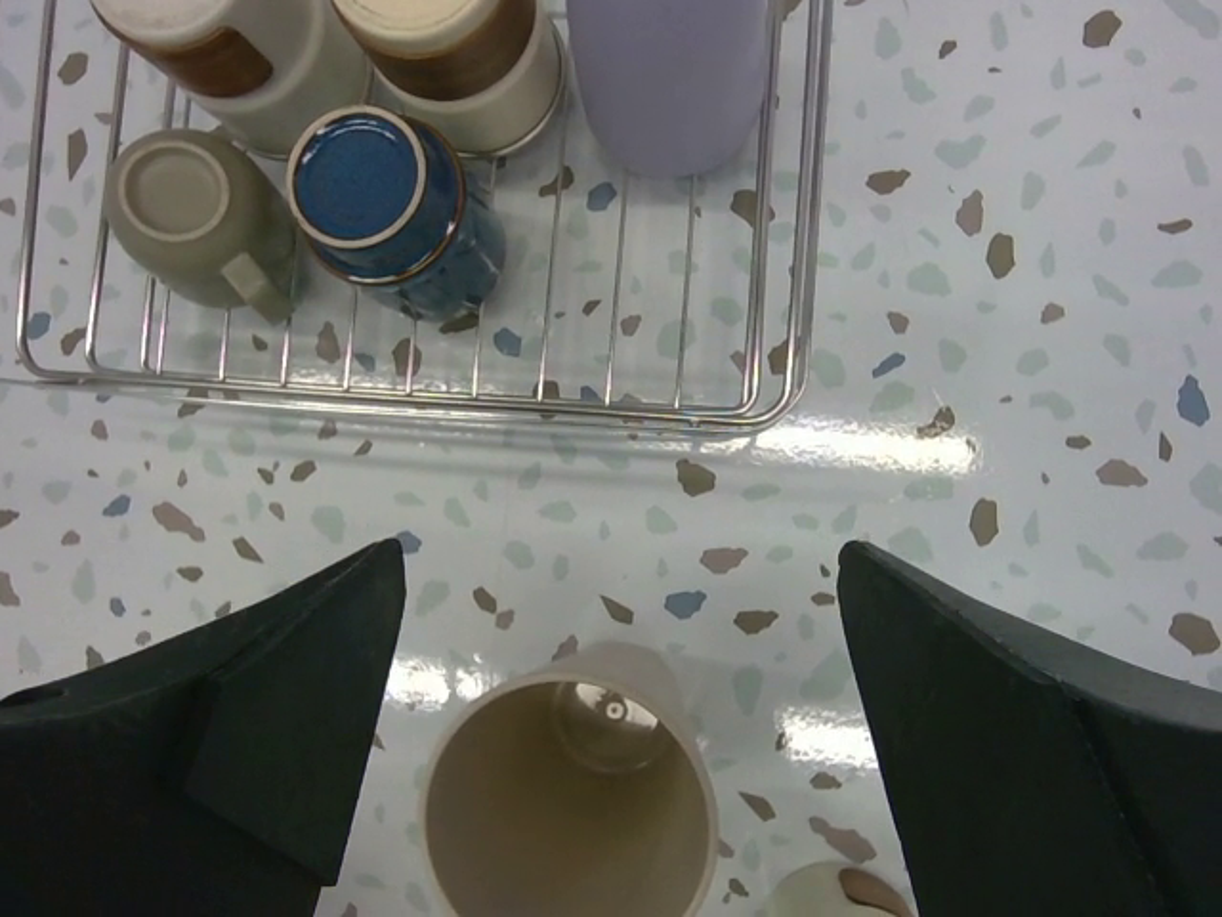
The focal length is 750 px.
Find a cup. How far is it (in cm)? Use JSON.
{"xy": [193, 209], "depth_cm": 28.8}
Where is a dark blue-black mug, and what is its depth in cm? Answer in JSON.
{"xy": [388, 205], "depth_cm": 25.1}
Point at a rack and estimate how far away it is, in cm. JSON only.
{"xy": [652, 306], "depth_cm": 34.9}
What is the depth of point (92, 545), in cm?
36.9
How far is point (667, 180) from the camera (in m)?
0.35
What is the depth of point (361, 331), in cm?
36.2
